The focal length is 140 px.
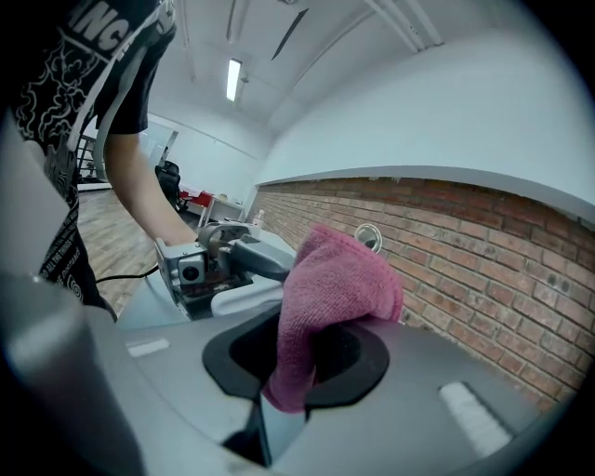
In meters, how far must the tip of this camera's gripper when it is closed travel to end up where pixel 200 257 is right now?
0.11

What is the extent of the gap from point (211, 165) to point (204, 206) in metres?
1.38

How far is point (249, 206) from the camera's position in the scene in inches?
154.96

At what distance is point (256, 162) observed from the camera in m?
3.70

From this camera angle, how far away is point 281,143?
9.288ft

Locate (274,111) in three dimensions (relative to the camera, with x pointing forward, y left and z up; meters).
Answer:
(2.766, 0.637, 3.055)

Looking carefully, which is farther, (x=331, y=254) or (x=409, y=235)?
(x=409, y=235)

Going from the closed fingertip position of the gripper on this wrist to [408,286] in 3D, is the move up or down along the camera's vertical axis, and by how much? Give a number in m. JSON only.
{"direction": "down", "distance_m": 0.160}

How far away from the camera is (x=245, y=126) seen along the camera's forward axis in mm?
3298

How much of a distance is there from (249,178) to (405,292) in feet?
13.91

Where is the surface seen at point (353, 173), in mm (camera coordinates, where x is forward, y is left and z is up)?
(826, -341, 395)

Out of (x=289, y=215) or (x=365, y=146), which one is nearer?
(x=365, y=146)

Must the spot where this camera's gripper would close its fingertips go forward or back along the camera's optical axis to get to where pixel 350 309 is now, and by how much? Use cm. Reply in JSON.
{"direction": "back", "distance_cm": 3.6}

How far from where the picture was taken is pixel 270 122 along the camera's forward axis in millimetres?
3294

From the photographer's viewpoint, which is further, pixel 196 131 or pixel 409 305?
pixel 196 131

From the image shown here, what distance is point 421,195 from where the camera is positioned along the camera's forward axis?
0.52m

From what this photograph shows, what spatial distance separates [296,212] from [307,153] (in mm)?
658

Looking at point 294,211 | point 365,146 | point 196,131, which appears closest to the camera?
point 365,146

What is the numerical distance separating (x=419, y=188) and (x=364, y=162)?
326 mm

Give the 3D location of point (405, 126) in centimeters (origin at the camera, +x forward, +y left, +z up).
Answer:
(51.5, -54.6, 56.1)

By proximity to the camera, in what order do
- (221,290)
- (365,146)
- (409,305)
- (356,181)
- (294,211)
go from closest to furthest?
(221,290) → (409,305) → (365,146) → (356,181) → (294,211)

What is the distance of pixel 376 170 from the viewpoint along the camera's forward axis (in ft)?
2.18

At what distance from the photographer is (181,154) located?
2.85m

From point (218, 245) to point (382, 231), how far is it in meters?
0.72

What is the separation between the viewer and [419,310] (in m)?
0.40

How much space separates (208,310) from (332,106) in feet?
6.86

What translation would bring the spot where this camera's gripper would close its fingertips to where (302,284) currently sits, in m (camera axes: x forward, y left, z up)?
(-0.022, -0.008, 0.022)
